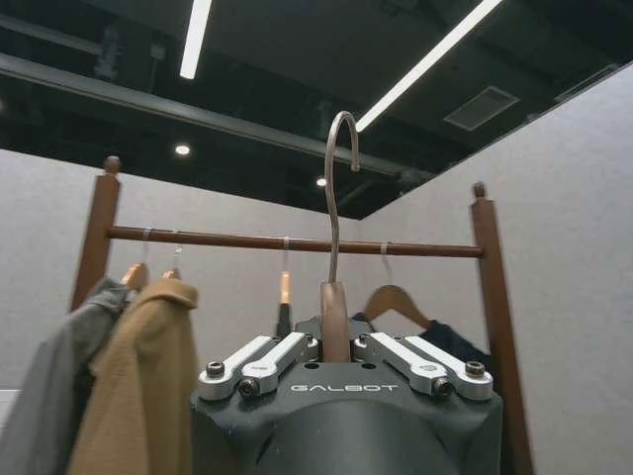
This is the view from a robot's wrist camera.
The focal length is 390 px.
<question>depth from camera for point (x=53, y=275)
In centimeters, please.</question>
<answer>196.4</answer>
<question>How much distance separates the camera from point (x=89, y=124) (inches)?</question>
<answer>200.3</answer>
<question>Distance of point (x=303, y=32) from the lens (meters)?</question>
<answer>3.250</answer>
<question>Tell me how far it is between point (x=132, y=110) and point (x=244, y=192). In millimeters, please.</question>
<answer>1826</answer>
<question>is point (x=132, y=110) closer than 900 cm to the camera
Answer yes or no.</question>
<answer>yes</answer>
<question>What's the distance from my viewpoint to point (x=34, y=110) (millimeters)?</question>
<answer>4616</answer>
